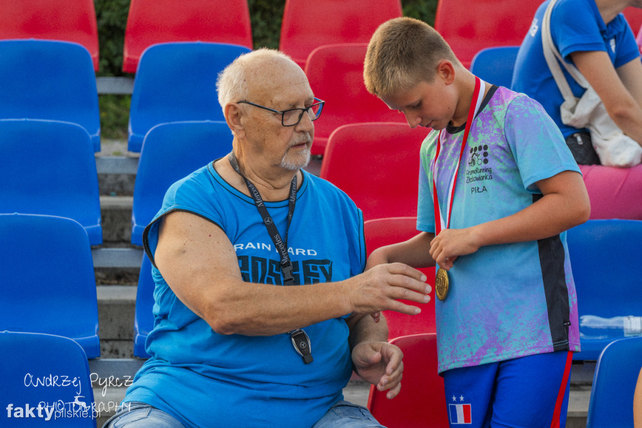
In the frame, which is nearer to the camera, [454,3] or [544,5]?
[544,5]

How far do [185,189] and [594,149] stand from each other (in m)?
1.94

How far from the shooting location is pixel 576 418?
4707 mm

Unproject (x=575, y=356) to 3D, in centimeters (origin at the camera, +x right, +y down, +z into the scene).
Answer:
(82, 46, 437)

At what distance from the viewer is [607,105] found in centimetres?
445

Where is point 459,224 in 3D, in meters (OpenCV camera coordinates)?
(0.34, 0.03, 3.30)

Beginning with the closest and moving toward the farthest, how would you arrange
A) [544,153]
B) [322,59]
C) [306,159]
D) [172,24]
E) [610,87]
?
[544,153] → [306,159] → [610,87] → [322,59] → [172,24]

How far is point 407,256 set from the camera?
145 inches

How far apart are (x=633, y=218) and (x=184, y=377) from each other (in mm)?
2215

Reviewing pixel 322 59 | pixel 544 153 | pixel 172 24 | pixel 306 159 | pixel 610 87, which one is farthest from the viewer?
pixel 172 24

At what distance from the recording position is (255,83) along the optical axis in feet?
11.9

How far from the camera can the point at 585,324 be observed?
4.72m

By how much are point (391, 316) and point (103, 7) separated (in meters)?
5.66

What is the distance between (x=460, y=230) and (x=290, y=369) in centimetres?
57

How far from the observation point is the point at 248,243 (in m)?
3.45

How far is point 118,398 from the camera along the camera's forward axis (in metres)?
4.66

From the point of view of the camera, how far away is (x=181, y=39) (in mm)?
8391

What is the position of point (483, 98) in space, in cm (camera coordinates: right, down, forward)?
(39, -28, 328)

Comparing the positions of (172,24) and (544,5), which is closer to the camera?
(544,5)

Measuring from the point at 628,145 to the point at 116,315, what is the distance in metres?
2.12

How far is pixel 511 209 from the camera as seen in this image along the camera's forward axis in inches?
125

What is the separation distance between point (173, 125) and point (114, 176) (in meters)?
1.46

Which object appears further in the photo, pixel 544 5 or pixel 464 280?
pixel 544 5
